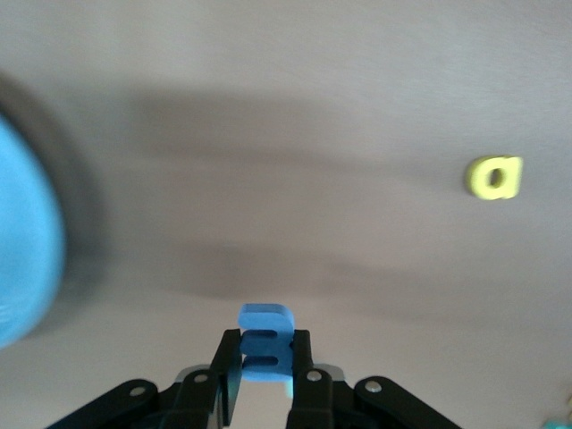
Distance, the blue plate near 22,251 to the spot at 246,203? No need to be exact.
roughly 147mm
Tell me how far into the scene the blue plate near 22,251 sits, measured from the camera. No need to be exact.
roughly 219mm
Is the spot at 423,88 further away from the camera than the spot at 44,404? (Y/N)
N
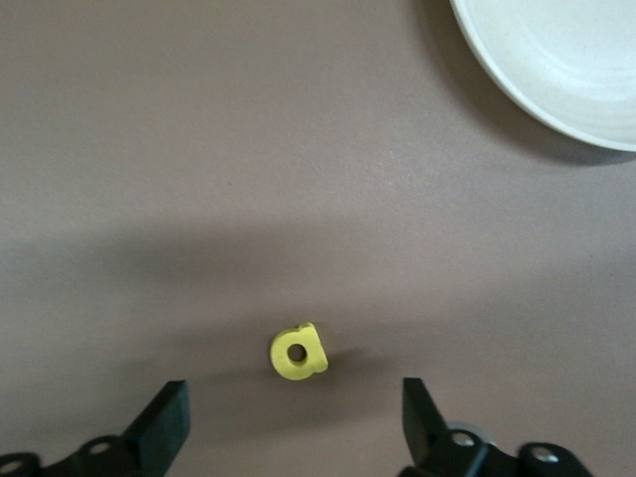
Distance, the spot at 71,356 to the beige plate near 556,60? No need to be exact.
roughly 281mm
Tell me how far into the scene the spot at 140,147 sits, measured from the camera. No need to be exact.
roughly 182mm
